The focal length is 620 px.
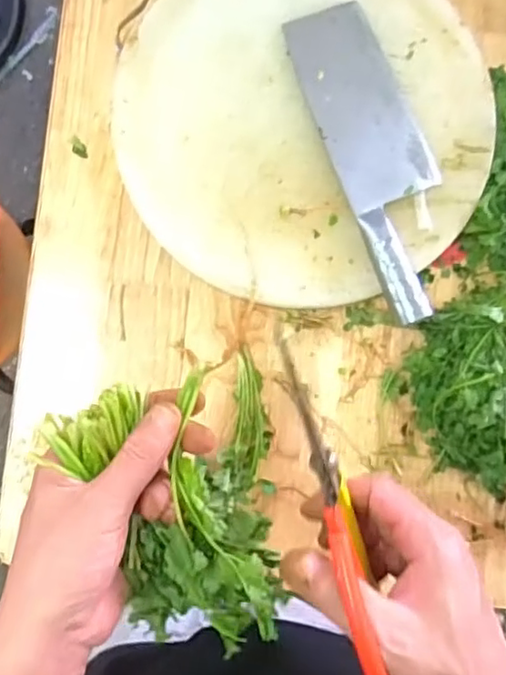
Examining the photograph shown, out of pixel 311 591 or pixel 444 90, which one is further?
pixel 444 90

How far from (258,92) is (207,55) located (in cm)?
6.2

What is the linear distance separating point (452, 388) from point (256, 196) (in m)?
0.261

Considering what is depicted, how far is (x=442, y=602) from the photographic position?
1.012 feet

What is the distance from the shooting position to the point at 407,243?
598 mm

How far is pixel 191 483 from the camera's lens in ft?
1.141

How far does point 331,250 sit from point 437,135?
0.156 metres

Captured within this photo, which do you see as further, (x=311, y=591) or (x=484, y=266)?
(x=484, y=266)

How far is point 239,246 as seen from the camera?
0.594 metres

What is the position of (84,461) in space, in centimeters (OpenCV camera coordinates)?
(-8.8, 6.5, 32.3)

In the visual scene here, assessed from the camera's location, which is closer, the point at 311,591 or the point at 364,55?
the point at 311,591

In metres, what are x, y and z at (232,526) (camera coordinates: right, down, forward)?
(-0.013, 0.116, 0.385)

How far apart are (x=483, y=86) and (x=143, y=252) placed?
374 millimetres

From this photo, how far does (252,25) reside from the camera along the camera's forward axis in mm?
590

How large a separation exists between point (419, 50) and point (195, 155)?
0.801ft

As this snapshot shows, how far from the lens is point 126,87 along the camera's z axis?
1.898 ft

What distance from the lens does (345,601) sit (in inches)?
11.67

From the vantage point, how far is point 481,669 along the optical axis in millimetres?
302

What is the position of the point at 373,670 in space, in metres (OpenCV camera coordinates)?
(0.056, 0.155, 0.297)

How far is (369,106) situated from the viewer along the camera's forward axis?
595mm

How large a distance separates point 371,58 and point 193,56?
6.85 inches
